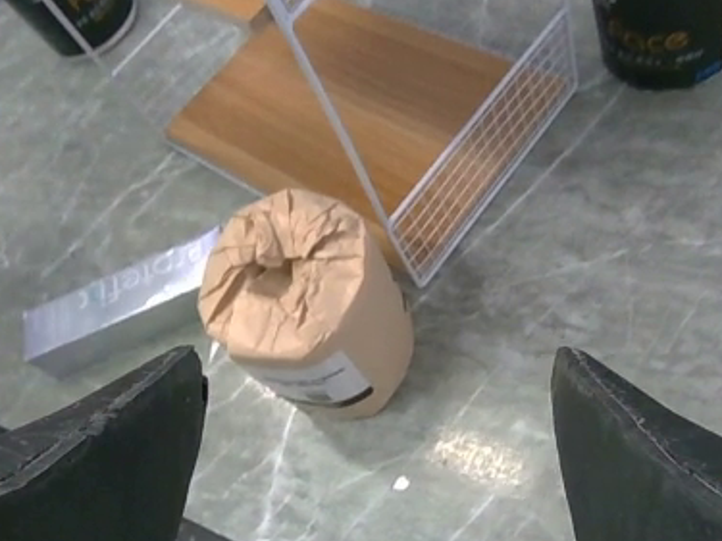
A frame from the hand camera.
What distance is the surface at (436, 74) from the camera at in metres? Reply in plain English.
In this image, the depth of the surface at (436, 74) is roughly 0.602 m.
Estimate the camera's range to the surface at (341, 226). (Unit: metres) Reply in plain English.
Measured from the camera, the surface at (341, 226) is 0.426 m away.
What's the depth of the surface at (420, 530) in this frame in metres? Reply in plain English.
The surface at (420, 530) lies at roughly 0.449 m from the camera.
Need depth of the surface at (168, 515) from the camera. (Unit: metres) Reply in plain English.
Seen from the camera, the surface at (168, 515) lies at a depth of 0.128 m.
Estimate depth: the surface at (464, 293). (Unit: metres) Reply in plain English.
In camera coordinates, the surface at (464, 293) has a depth of 0.514 m.
